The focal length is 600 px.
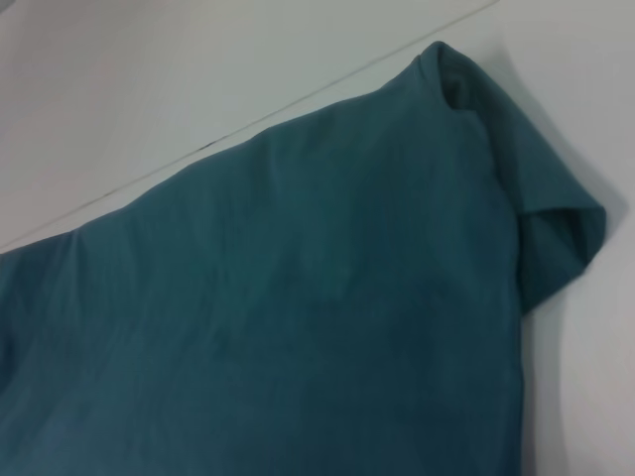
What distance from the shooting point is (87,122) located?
610 mm

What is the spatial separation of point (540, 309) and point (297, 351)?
0.384ft

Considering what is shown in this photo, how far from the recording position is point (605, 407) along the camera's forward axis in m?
0.224

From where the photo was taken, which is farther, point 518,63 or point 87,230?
point 87,230

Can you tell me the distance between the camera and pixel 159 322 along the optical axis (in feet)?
1.225

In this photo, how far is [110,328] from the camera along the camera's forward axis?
400 millimetres

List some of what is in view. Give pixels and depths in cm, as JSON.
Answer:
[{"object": "shirt", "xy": [277, 297], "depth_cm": 32.3}]

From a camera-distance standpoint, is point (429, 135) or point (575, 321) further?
point (429, 135)

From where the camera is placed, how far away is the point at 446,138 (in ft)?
0.963

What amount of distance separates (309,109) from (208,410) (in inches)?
8.19

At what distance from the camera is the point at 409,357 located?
0.264m

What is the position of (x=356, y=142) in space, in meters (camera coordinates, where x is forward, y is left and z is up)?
(0.334, -0.019, 0.055)

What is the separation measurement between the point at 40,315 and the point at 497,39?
36.9cm

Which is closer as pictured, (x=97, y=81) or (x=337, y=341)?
(x=337, y=341)

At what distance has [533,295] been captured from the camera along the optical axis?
255 millimetres

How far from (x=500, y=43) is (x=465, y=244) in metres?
0.139

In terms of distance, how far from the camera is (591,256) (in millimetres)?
251

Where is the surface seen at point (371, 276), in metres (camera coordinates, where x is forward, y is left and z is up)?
(0.293, -0.024, -0.017)
